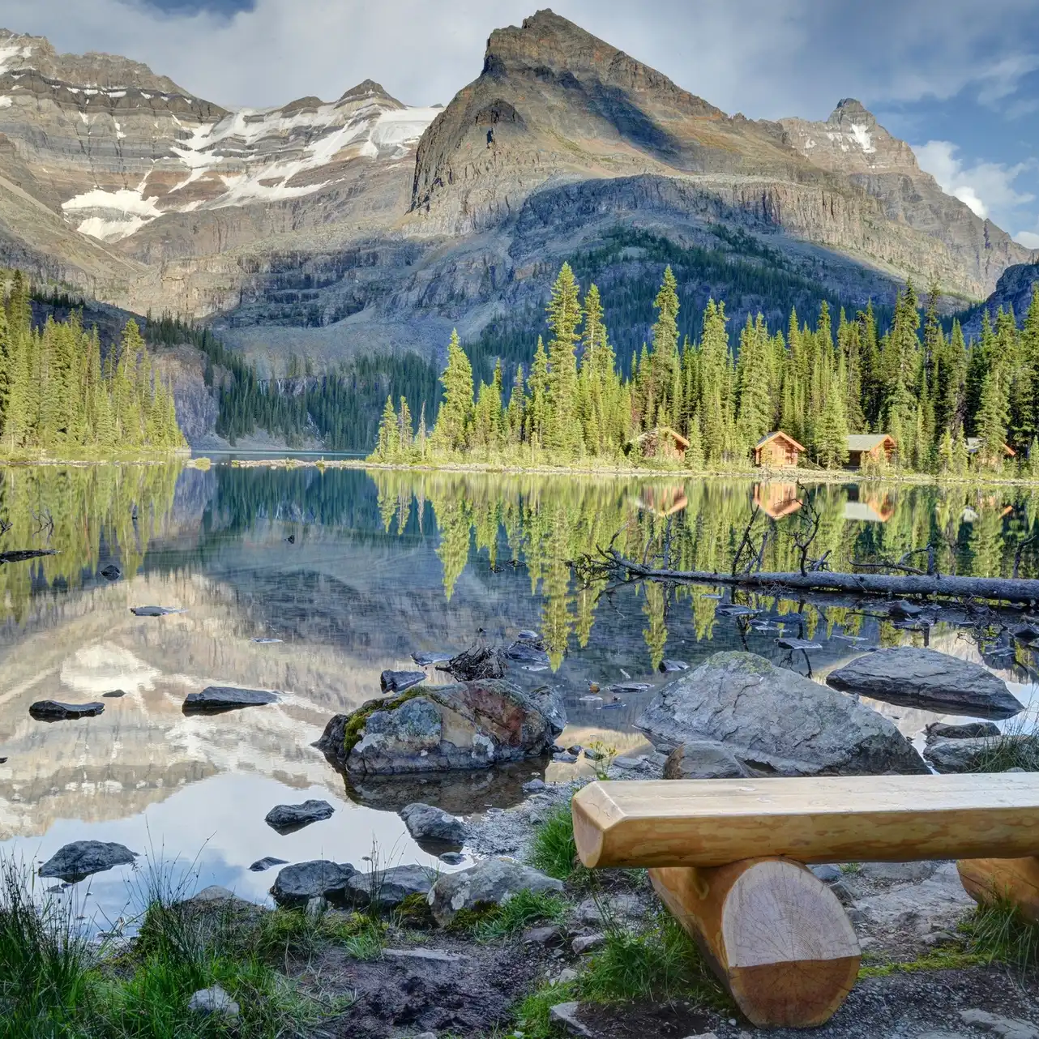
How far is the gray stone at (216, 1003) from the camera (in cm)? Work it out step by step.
Endpoints: (188, 1000), (239, 1010)
Actual size ≈ 22.3 cm
Size in the image = sqrt((239 - 188)^2 + (1010 - 1000)^2) = 52 px
Focal length ≈ 930 px
Depth = focal length * actual size / size in the image = 930 * 22.3 / 52 = 398.8 cm
